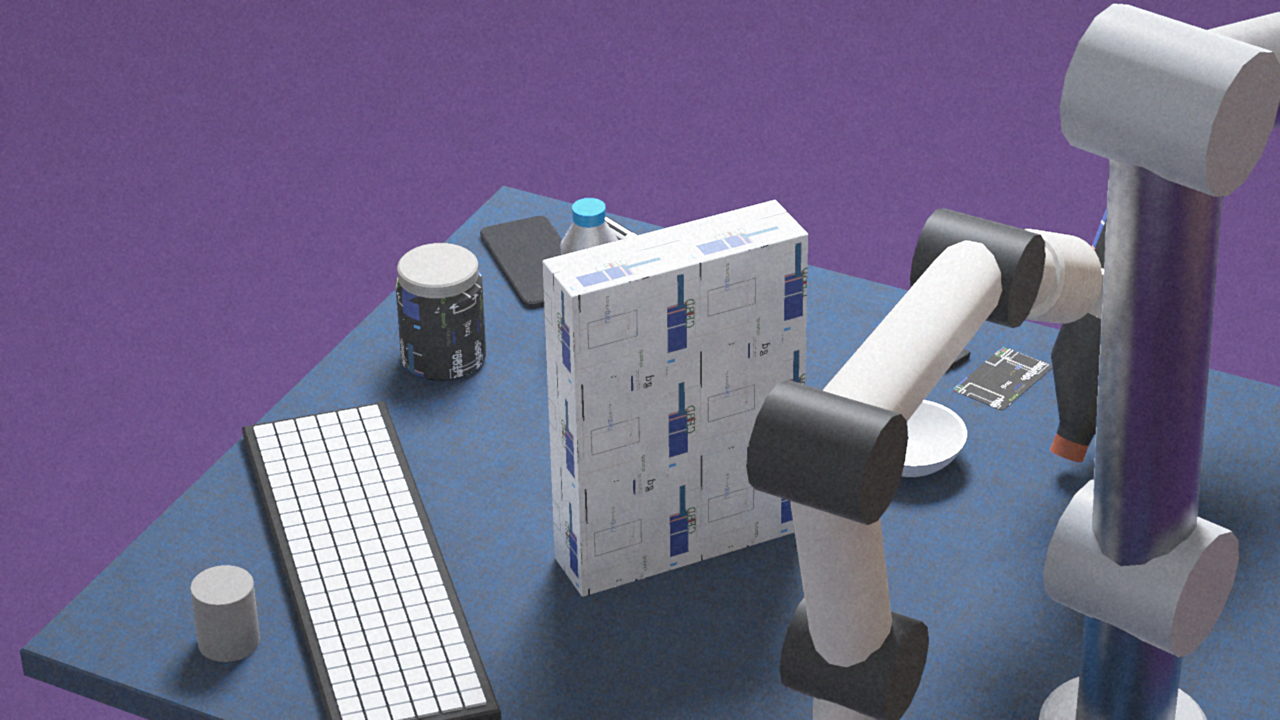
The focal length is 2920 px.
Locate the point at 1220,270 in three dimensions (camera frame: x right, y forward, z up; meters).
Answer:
(0.857, 4.308, 0.132)

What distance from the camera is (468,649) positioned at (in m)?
2.33

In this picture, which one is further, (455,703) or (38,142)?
(38,142)

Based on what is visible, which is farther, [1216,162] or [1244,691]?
[1244,691]

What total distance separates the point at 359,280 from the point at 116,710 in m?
0.97

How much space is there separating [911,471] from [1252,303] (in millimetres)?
1859

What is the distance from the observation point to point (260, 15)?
5.01 m

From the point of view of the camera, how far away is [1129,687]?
215.0 cm

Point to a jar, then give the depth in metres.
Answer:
(440,312), 2.615 metres

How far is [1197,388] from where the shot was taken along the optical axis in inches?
78.54

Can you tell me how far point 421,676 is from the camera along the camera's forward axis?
2.30 m

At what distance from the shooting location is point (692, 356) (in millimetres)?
2321

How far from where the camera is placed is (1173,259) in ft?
6.29

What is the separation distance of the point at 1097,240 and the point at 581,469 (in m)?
0.49

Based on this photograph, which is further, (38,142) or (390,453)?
(38,142)

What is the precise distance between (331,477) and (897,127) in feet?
7.54

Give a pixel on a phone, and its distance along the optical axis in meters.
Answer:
[523,254], 2.822 meters

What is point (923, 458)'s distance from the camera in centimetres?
255.0

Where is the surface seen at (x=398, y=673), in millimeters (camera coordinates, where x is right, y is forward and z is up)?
(-191, 2307, -248)
